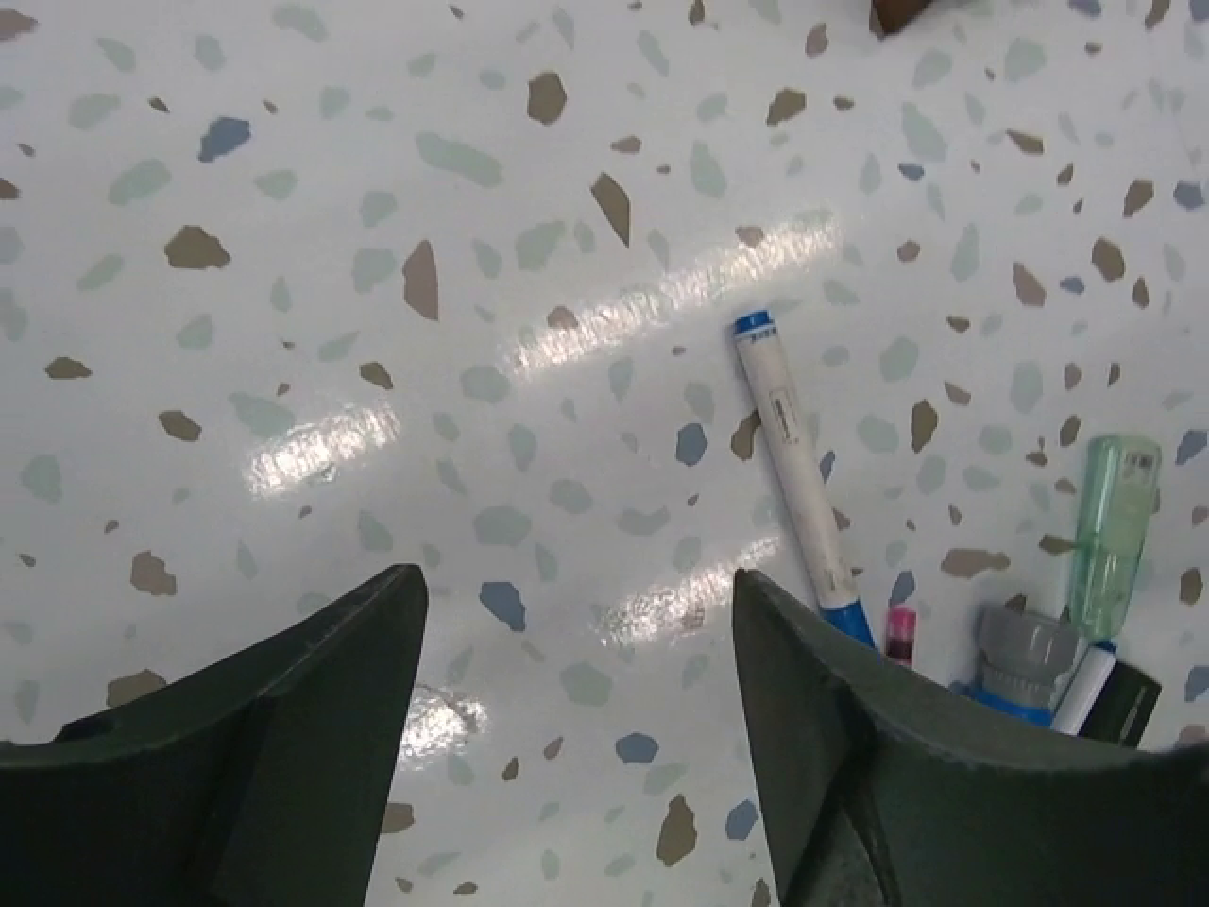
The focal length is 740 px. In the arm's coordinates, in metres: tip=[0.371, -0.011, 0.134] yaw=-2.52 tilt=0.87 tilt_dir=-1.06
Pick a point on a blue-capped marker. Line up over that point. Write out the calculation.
Blue-capped marker: at (758, 341)
Where the gripper would land: (544, 535)
Offset right in the image ~ 0.075 m
Offset up in the image ~ 0.070 m
Image right, in the arm's axes = (cos(yaw), sin(yaw)) = (cos(-2.52), sin(-2.52)) = (-0.813, -0.582)
Image up, in the arm's axes = (-sin(yaw), cos(yaw)) = (0.582, -0.813)
Move = offset right * image right + offset up * image up = 0.075 * (-0.813, -0.582) + 0.070 * (0.582, -0.813) = (-0.020, -0.101) m
Target = tip + move = (0.371, -0.011) + (-0.020, -0.101) = (0.351, -0.112) m
Distance to move = sqrt((-0.020)**2 + (-0.101)**2) = 0.103 m
Lined up already (within 0.02 m)? 0.103 >= 0.02, so no
